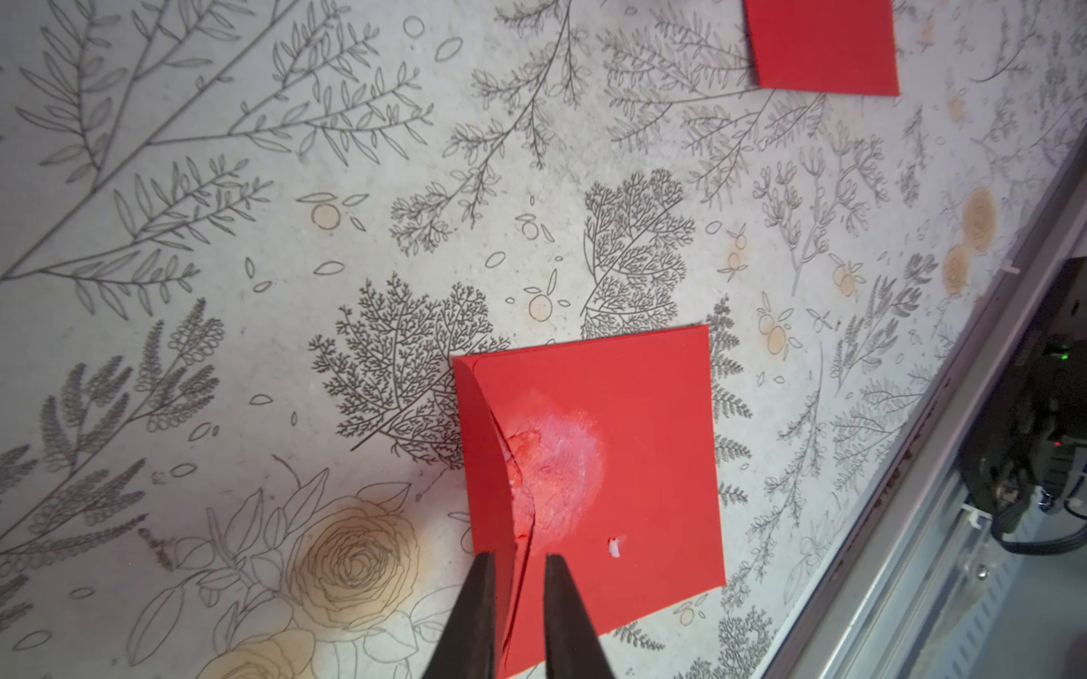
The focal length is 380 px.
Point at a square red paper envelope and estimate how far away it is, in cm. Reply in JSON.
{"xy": [586, 420], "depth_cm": 14.1}
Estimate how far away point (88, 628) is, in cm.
9.4
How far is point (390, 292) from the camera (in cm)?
11.6
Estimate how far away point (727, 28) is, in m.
0.16
